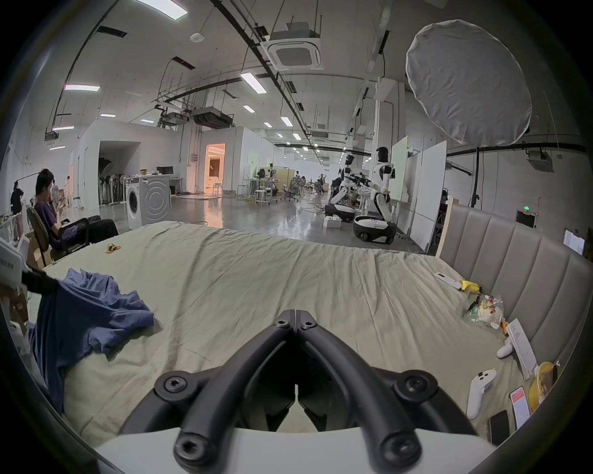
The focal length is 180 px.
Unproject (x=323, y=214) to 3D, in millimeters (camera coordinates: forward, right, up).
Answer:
(4538, 714, 606)

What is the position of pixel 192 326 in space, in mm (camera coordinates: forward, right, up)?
(315, -234, -200)

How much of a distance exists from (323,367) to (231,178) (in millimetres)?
7316

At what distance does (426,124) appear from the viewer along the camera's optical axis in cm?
461.6

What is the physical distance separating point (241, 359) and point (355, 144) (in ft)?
25.998

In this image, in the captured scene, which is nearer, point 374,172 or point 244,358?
point 244,358

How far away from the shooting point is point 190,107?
16.618 feet

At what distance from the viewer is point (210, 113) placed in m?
4.920

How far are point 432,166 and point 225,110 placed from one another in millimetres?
7602

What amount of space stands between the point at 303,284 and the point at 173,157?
837.4 cm

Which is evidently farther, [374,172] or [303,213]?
[303,213]

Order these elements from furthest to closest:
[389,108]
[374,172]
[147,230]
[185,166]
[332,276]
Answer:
[185,166]
[389,108]
[374,172]
[147,230]
[332,276]

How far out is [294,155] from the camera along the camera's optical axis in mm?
6769

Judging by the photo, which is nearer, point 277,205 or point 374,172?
point 374,172

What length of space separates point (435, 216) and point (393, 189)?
1490 millimetres

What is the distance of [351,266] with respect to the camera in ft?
2.275

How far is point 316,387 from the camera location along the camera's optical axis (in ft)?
0.221

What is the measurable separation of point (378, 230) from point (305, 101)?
6596 mm

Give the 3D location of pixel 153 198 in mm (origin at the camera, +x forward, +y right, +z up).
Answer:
(1932, -2063, 555)

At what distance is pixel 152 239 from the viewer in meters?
0.727

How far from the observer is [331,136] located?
270.85 inches

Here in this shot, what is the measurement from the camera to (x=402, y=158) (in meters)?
3.054

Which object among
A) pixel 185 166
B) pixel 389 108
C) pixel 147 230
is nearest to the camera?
pixel 147 230
